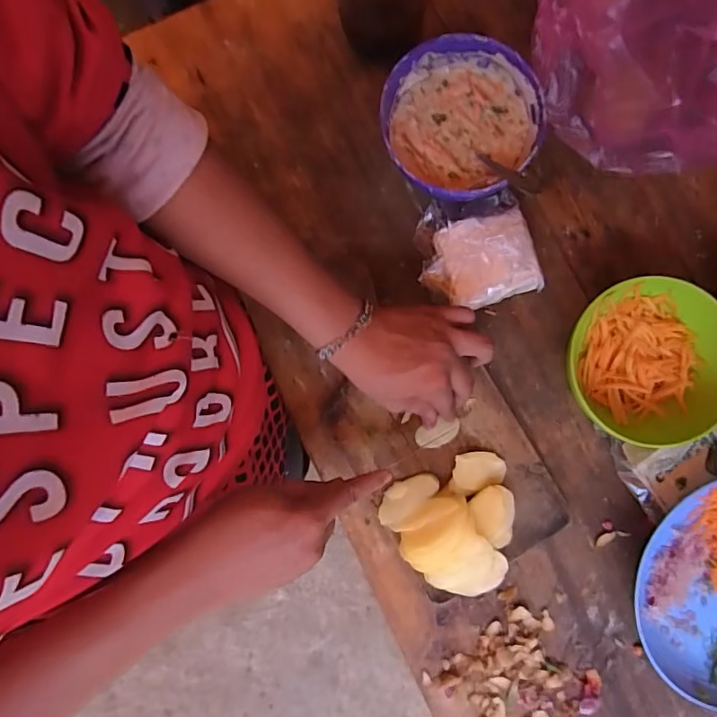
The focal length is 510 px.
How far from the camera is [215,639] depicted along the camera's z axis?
127.0 cm

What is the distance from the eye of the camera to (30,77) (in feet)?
0.83

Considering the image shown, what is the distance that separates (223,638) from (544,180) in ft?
4.14

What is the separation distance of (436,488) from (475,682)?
19.6 cm

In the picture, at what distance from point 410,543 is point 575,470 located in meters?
0.18

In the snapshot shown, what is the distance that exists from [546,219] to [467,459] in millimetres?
272

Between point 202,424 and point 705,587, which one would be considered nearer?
point 202,424

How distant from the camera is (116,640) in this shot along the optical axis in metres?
0.35

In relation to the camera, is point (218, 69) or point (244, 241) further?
point (218, 69)

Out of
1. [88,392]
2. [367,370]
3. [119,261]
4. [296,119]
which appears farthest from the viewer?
[296,119]

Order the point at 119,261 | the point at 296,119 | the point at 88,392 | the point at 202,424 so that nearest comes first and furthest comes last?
the point at 88,392 → the point at 119,261 → the point at 202,424 → the point at 296,119

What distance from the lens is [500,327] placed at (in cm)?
52.7

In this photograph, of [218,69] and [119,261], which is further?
[218,69]

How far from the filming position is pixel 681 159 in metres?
0.50

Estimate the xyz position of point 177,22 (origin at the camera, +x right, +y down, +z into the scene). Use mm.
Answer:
(-189, -359, 585)

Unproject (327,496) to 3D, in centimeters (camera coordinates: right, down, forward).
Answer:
(-2.2, 11.3, 41.6)

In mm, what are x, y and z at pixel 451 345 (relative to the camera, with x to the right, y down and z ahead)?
(82, -10, 430)

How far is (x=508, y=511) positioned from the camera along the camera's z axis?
473 mm

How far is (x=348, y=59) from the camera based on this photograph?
0.56 m

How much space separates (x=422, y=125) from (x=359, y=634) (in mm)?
1178

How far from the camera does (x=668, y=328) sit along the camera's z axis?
1.538 ft

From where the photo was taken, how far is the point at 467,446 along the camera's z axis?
1.639 ft

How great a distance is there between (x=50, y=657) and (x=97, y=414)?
17.8 cm
